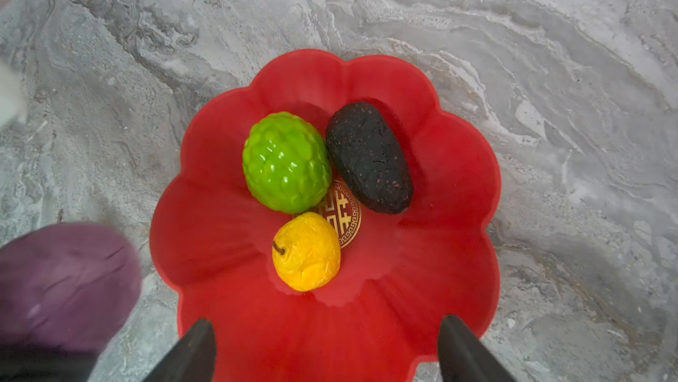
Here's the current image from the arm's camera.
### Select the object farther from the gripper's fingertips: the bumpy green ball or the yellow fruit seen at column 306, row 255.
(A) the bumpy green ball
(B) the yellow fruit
(A)

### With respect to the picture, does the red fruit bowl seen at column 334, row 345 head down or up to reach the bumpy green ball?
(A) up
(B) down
(A)

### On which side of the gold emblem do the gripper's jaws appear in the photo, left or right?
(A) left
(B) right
(A)

